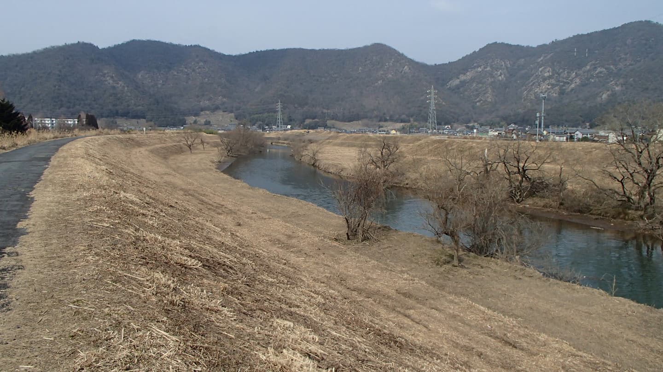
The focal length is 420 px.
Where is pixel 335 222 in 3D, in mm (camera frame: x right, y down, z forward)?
(195, 1811, 21156)

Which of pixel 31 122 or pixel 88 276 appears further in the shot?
pixel 31 122

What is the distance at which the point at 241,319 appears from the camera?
587cm

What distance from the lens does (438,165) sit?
4416cm

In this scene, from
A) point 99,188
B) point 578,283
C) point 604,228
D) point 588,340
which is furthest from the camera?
point 604,228

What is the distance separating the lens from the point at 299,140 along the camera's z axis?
76000 mm

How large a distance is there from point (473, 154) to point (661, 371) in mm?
40052

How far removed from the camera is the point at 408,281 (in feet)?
40.4

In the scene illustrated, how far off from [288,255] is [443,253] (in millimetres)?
6375

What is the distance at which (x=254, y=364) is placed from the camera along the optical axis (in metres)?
4.64

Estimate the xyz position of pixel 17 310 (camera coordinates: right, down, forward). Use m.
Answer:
(-3.53, 1.40, 4.78)

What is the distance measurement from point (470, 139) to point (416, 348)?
60.1m

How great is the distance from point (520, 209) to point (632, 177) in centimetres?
664

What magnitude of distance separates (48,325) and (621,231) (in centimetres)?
2795

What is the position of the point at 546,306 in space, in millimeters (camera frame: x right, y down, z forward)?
(5955, 3338, 11758)

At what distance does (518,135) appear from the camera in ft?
171

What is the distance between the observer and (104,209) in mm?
9906

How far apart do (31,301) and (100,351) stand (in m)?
1.62

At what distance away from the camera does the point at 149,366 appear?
4043mm

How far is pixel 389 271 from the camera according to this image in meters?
13.2

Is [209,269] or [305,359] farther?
[209,269]

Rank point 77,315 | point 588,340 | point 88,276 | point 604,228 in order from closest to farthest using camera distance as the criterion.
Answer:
1. point 77,315
2. point 88,276
3. point 588,340
4. point 604,228
